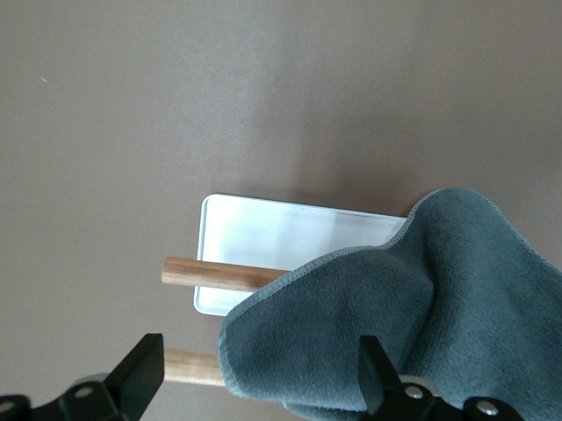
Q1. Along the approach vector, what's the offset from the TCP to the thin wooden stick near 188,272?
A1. 2.2 cm

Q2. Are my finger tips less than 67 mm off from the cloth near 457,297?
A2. No

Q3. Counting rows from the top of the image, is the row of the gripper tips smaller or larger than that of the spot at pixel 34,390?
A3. Smaller

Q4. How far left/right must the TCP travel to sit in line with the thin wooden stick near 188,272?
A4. Left by 4.1 cm

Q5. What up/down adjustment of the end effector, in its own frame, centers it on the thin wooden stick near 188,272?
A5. Up by 2.9 cm

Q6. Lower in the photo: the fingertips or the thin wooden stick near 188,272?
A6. The fingertips

